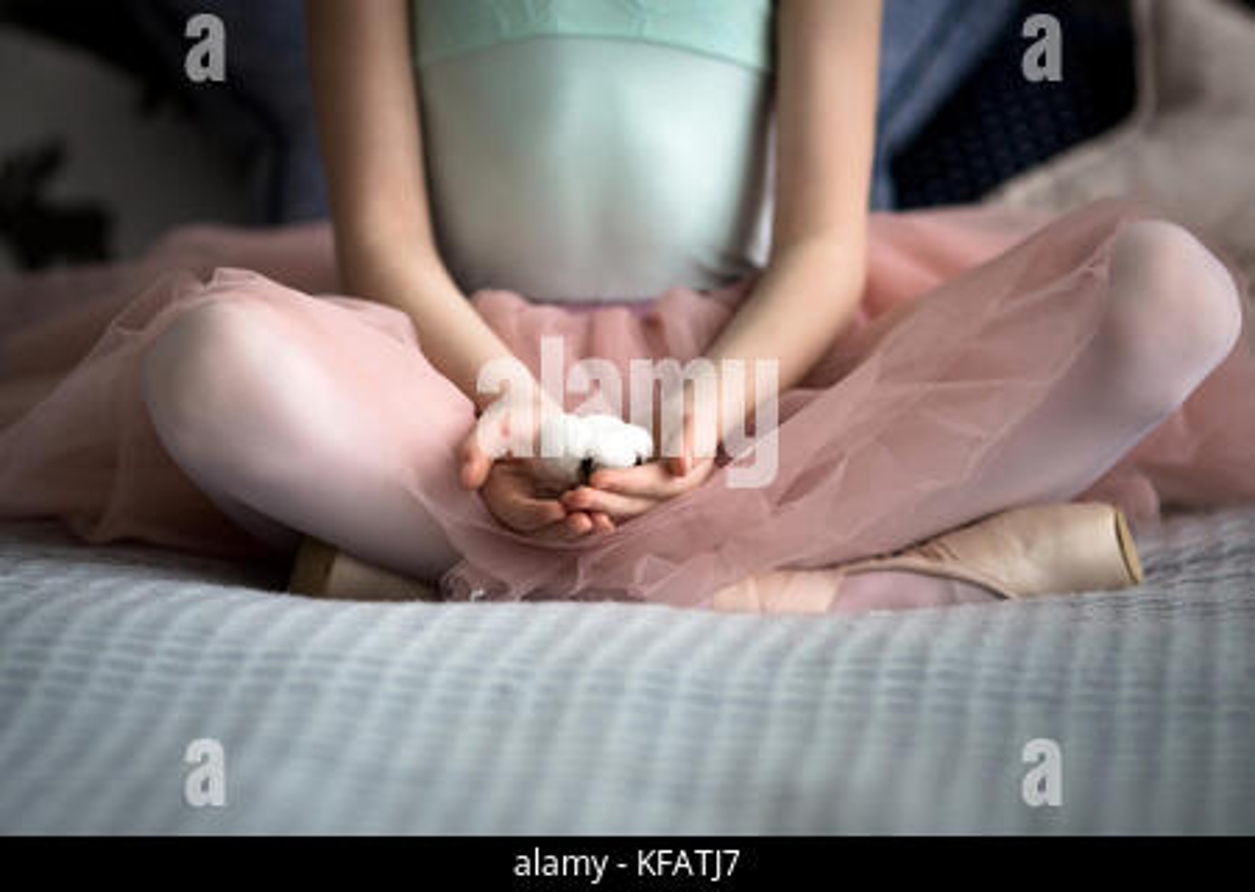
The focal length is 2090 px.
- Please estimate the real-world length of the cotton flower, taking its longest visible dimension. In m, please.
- 0.07 m.
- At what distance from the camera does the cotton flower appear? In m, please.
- 1.24 m.
